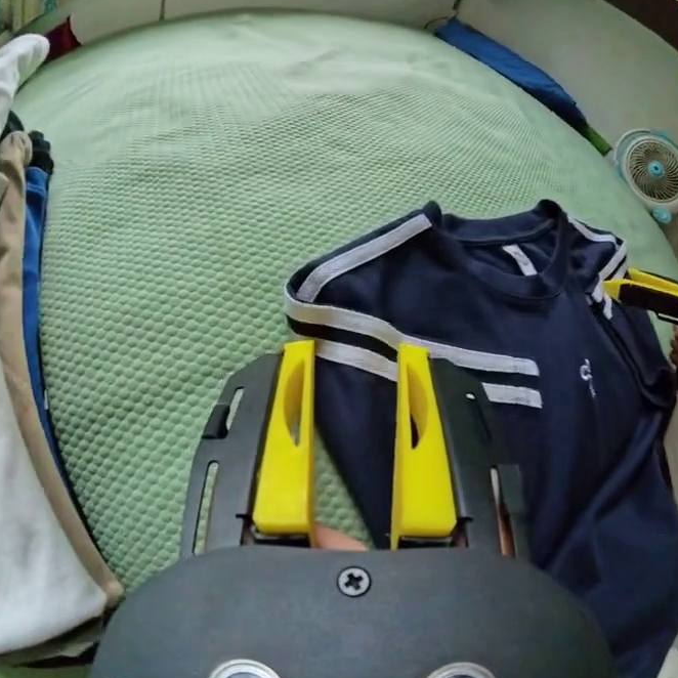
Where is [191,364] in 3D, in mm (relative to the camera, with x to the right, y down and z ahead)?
(-83, 13, 148)

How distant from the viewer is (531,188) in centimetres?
28.5

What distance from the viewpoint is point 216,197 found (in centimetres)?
19.3

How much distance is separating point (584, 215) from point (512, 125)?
0.754 feet

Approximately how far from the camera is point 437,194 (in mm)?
237

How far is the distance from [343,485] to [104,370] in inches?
6.05

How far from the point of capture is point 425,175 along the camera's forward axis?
0.804 ft

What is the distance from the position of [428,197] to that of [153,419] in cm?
26.6

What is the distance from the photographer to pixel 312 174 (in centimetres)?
21.9

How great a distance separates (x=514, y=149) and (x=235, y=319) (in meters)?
0.46

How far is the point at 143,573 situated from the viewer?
0.341 feet

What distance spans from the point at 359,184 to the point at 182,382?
7.84 inches

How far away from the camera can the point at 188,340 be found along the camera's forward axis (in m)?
0.15

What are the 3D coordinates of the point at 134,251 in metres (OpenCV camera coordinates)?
(-0.138, -0.061, 0.163)

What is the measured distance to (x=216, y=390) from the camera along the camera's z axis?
14.8 cm

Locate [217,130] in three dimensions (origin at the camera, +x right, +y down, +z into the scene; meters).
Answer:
(-0.119, -0.200, 0.223)

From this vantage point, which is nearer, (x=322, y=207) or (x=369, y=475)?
(x=369, y=475)

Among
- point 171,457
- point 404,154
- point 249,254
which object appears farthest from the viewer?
point 404,154

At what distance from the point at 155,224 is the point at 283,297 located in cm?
11.2

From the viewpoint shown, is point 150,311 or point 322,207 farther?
point 322,207

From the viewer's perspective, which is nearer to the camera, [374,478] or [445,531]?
[445,531]

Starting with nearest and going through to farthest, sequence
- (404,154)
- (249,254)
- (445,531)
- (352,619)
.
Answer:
(352,619), (445,531), (249,254), (404,154)

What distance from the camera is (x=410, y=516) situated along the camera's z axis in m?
0.06
